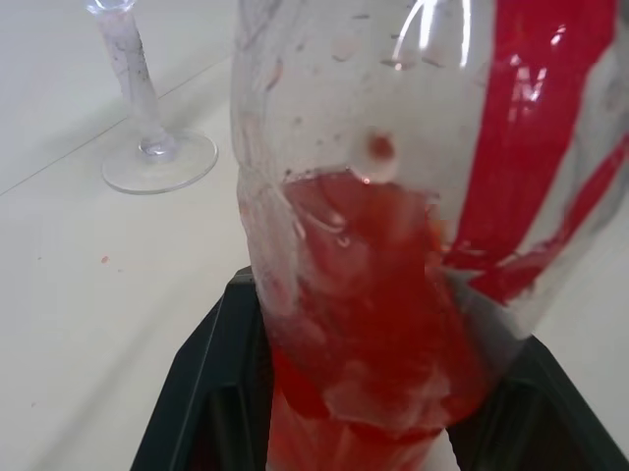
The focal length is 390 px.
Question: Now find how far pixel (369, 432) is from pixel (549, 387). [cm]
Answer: approximately 3.1 centimetres

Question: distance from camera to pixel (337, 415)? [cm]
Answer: approximately 6.9 centimetres

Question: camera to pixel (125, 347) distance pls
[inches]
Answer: approximately 6.2 inches

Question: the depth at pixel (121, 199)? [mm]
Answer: approximately 226 millimetres

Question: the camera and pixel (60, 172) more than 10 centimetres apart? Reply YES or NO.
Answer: YES

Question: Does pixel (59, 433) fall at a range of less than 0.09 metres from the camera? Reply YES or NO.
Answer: NO

